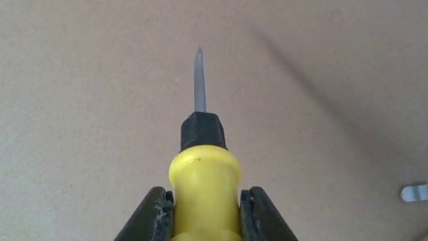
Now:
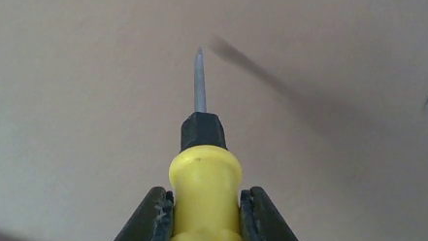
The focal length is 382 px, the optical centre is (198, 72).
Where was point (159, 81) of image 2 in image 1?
[351, 145]
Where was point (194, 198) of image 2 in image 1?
on the gripper
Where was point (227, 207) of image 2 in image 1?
on the gripper
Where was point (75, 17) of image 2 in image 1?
[285, 75]
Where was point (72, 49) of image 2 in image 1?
[279, 102]
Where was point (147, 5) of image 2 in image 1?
[348, 77]
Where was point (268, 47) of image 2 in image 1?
out of view
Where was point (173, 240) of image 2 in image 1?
on the gripper
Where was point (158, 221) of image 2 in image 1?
on the gripper
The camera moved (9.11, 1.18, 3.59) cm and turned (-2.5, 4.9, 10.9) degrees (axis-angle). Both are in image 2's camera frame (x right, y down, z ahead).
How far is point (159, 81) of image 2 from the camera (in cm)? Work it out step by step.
Match in image 1: (351, 145)
Lens distortion: small
Corrected for the turn = (351, 145) rotated by (2.5, -4.9, -10.9) degrees = (323, 100)
Shift in x = 323 - 159 = 164 px
Pixels from centre = 323 - 198 = 125 px
Depth = (focal length × move right - pixels from centre × move ahead) / shift = (382 × 9.11 - 125 × 3.59) / 164 = (3480.02 - 448.75) / 164 = 3031.27 / 164 = 18.5 cm
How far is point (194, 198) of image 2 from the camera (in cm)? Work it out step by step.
Match in image 1: it moves with the camera, so can't triangulate
Estimated depth ≈ 8.3 cm
